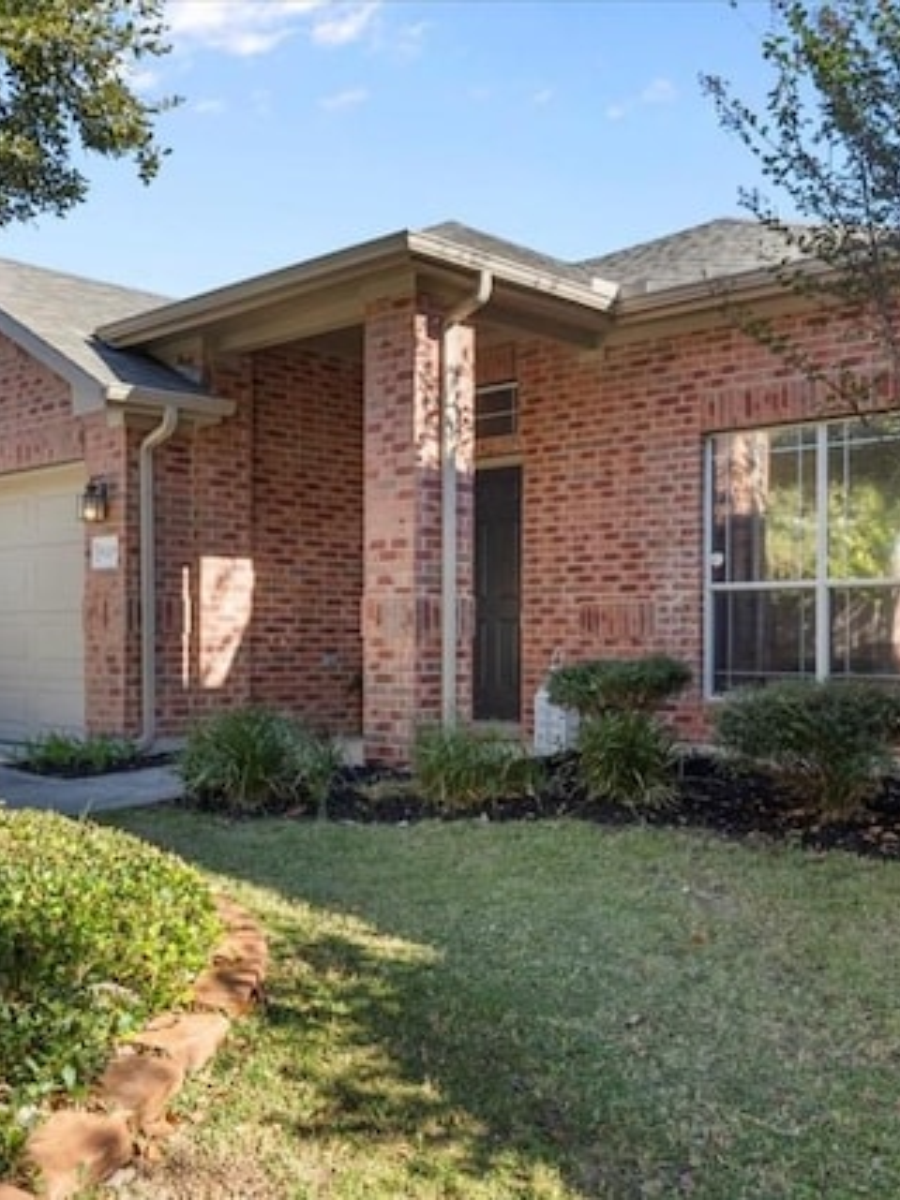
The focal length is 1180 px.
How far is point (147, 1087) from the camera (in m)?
2.775
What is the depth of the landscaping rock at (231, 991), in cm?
347.7
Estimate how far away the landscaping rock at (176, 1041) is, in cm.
307.6
